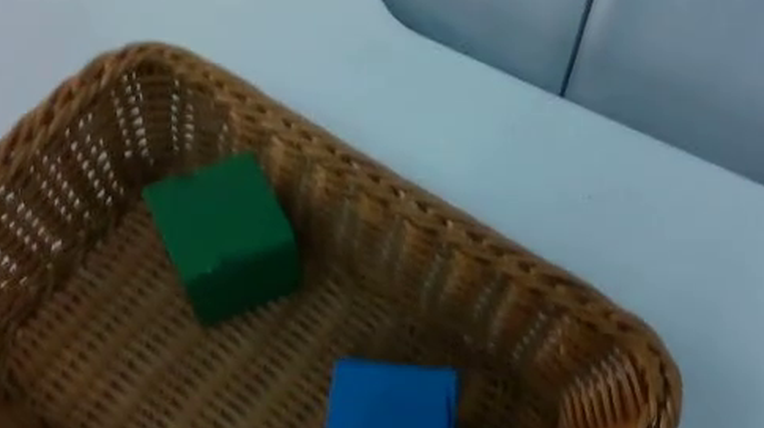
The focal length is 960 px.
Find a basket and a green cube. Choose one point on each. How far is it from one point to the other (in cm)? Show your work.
Basket: at (51, 357), depth ≈ 42.4 cm
Green cube: at (226, 232), depth ≈ 39.4 cm
Gap in the image plane ≈ 9.7 cm
Depth gap = 42.4 - 39.4 = 3.0 cm
Distance = √(gap in the image plane² + depth gap²) = √(9.7² + 3.0²) = 10.2 cm
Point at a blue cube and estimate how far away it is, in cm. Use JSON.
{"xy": [389, 424], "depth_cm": 36.4}
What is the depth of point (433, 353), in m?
0.433
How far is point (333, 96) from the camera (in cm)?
50.1
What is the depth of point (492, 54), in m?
0.550
